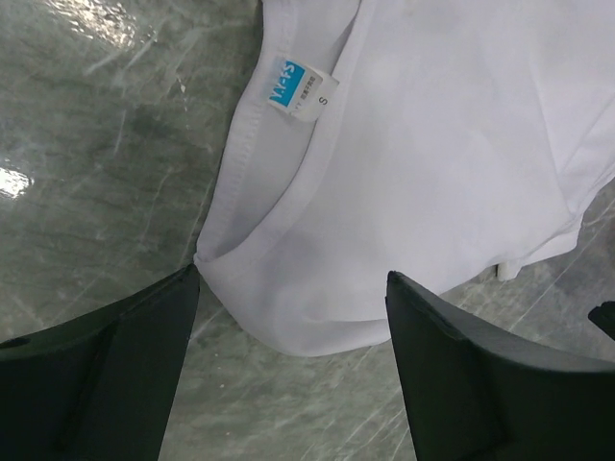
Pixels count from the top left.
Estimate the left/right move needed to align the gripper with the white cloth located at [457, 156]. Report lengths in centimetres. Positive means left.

-10.3

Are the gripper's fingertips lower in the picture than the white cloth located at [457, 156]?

yes

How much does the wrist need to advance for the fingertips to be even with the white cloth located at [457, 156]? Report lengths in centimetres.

11.4

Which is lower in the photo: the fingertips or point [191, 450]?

point [191, 450]

